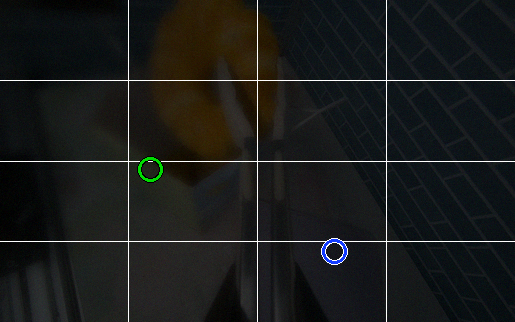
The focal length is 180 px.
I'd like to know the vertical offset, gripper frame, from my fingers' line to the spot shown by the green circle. 0.4 centimeters up in the tool frame.
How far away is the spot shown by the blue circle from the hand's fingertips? About 44.1 centimeters.
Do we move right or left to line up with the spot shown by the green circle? I'd say left.
